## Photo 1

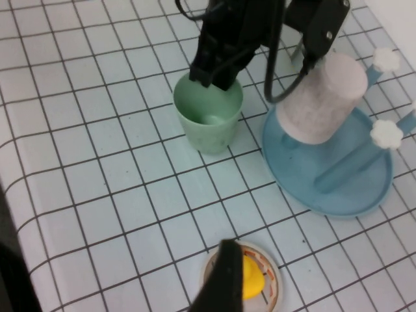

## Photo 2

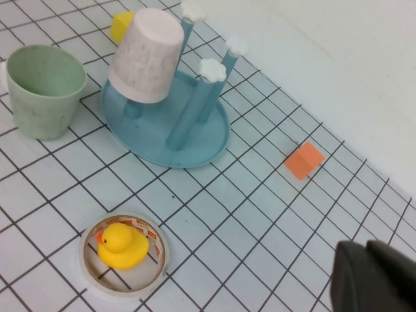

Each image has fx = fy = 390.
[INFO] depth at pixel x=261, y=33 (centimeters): 66.8
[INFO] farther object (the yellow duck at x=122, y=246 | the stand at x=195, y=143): stand
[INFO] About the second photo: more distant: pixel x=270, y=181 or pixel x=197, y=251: pixel x=270, y=181
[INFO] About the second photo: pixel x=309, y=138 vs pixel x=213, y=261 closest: pixel x=213, y=261
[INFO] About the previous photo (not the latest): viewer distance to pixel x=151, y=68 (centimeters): 53.1
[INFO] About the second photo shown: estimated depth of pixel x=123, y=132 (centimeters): 49.8
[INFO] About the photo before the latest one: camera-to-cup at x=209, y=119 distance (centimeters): 50.0
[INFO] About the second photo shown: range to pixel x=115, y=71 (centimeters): 44.6
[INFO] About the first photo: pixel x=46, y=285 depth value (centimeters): 39.4
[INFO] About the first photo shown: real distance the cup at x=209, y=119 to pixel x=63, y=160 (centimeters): 18.3
